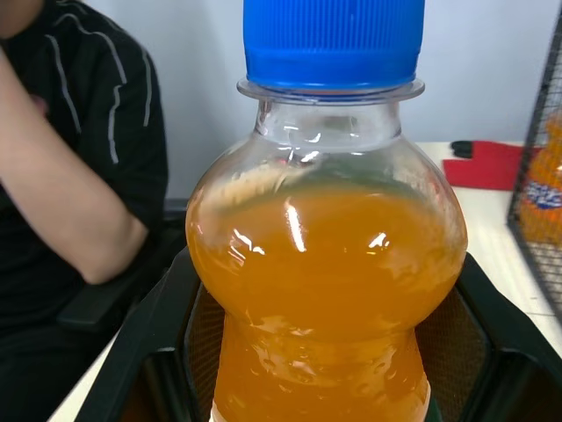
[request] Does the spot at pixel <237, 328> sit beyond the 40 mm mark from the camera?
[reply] Yes.
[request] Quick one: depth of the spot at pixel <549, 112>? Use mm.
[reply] 308 mm or so.
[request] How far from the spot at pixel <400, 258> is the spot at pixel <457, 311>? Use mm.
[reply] 18 mm or so.
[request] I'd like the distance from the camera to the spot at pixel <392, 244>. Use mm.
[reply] Roughly 60 mm from the viewpoint.
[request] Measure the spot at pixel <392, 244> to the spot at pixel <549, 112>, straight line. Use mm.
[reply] 344 mm
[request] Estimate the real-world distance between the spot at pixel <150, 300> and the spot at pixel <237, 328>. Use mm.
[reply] I get 19 mm.
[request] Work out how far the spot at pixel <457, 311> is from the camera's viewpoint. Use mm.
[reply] 67 mm, roughly.
